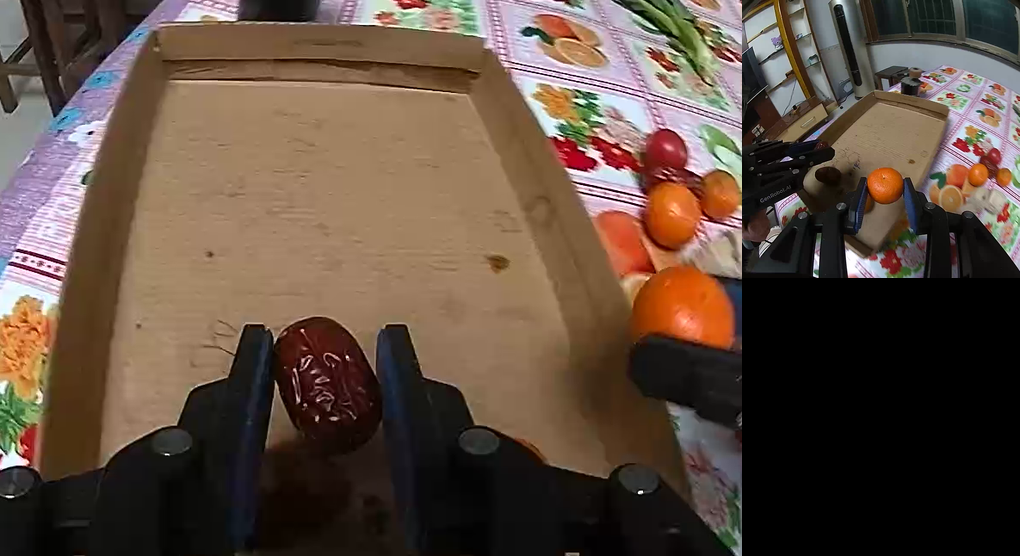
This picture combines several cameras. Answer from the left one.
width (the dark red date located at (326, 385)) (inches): 0.8
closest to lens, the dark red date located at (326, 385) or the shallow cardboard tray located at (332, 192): dark red date
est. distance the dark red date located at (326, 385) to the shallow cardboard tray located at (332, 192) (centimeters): 15.6
